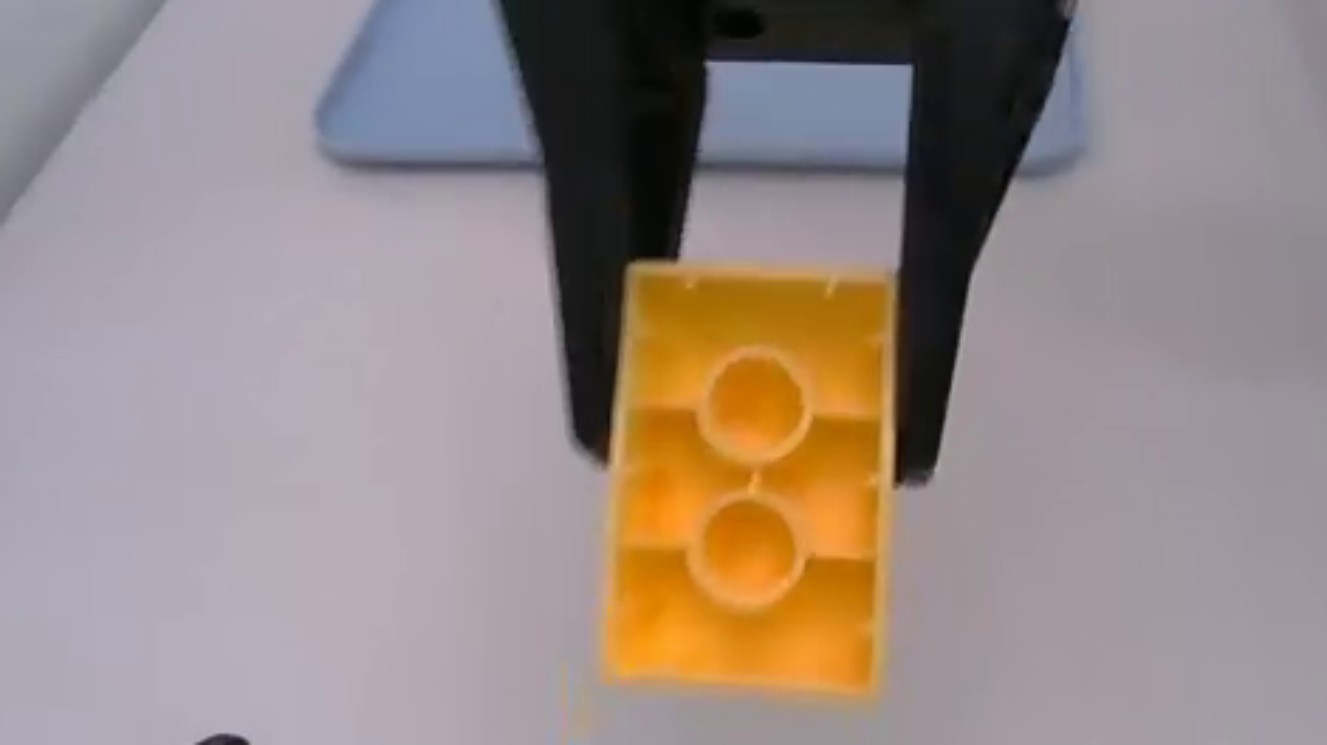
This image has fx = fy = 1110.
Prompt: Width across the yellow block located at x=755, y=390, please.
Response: I'd put it at 3.2 cm.

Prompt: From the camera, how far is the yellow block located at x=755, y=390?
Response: Approximately 12.9 cm.

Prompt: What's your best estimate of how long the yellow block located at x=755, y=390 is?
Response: 4.7 cm.

